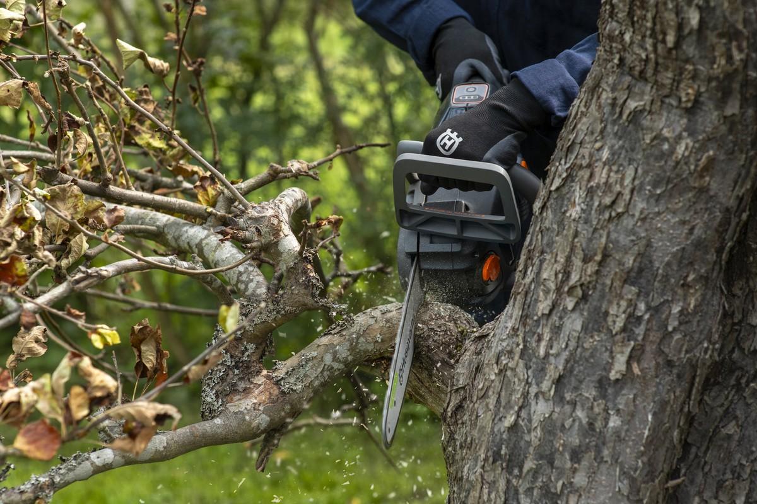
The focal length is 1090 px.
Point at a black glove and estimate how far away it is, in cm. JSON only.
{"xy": [485, 135], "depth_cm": 129.5}
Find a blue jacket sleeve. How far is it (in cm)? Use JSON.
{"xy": [560, 78], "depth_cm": 129.0}
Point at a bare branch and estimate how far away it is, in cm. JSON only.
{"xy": [296, 167], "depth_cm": 142.4}
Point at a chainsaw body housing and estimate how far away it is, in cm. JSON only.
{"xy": [457, 232], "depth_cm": 131.8}
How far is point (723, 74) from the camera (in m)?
0.973
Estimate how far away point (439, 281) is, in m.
1.396
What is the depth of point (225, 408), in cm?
128.7
